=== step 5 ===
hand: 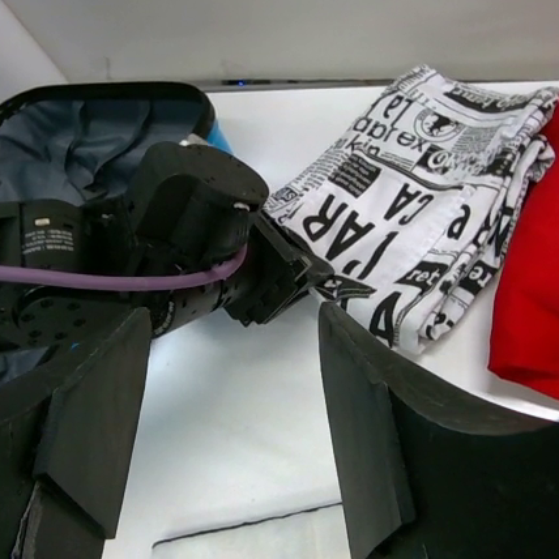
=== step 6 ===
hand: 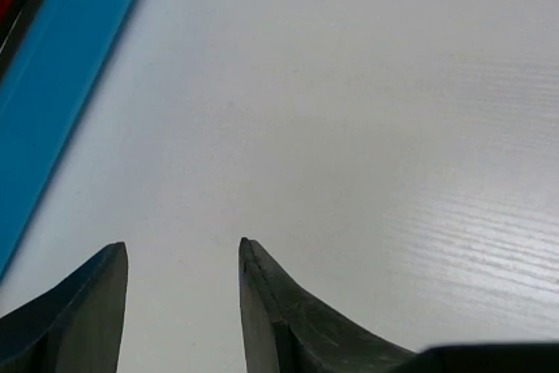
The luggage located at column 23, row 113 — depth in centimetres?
37.4
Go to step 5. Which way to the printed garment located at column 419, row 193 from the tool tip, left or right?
right
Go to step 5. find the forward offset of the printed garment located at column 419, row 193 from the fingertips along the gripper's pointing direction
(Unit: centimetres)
25.4
